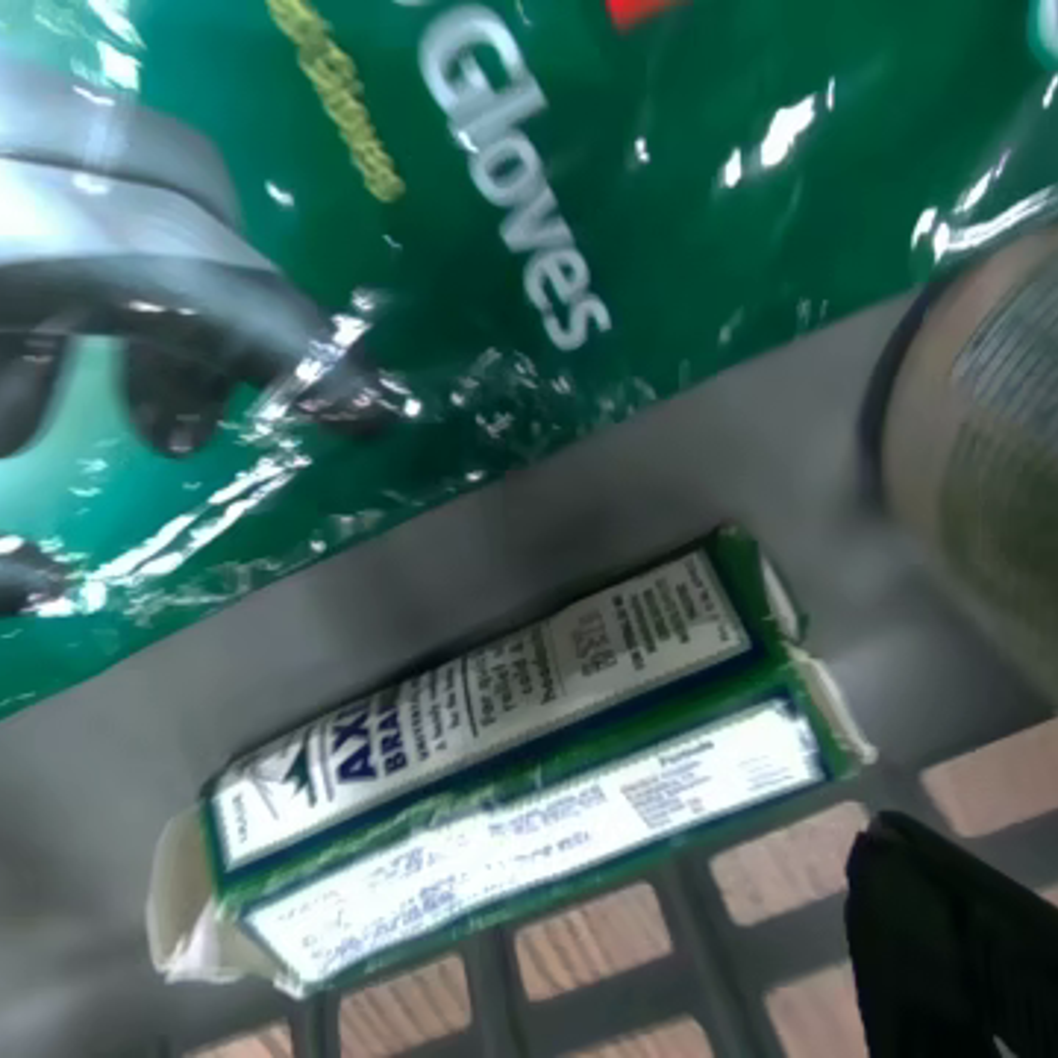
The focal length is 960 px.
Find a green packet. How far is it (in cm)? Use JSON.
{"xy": [512, 777], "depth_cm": 12.8}
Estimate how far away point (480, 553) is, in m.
0.14
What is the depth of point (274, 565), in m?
0.13
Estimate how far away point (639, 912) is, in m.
0.15
